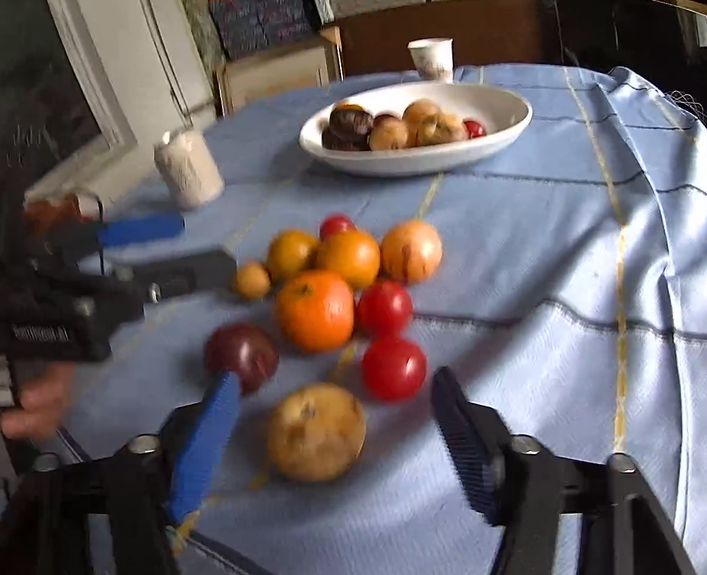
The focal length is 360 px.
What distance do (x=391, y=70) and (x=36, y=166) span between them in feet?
4.82

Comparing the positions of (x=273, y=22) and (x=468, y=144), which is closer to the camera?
(x=468, y=144)

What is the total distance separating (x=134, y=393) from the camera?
0.633 ft

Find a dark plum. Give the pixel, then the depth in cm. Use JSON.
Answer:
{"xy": [239, 357], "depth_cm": 16.6}

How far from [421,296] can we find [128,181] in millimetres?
1492

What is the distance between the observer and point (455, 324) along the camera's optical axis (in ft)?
0.63

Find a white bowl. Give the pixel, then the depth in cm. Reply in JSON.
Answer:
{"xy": [394, 162], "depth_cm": 28.2}

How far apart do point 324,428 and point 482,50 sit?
4.564 ft

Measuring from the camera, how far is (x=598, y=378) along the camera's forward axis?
14.2cm

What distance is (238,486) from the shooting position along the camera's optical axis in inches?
5.41

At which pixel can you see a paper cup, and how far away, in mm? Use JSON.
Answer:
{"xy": [431, 56], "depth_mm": 470}

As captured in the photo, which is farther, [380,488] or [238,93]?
[238,93]

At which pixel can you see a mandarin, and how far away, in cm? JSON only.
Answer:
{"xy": [313, 308], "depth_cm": 17.8}

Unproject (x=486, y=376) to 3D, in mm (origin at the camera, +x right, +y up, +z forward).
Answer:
(57, -38, 145)

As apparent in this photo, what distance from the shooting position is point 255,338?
17.4 cm

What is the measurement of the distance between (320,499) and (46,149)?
5.190 ft

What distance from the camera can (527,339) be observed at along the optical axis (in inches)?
6.09

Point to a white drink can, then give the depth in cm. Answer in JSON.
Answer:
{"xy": [187, 168], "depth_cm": 35.2}

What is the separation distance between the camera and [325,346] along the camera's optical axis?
0.18 meters

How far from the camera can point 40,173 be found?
955 mm

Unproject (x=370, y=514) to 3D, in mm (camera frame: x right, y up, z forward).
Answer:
(8, -90, 123)

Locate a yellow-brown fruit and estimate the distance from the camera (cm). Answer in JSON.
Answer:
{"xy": [316, 429], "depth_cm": 12.7}

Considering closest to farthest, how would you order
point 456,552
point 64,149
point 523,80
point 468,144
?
point 456,552
point 468,144
point 523,80
point 64,149
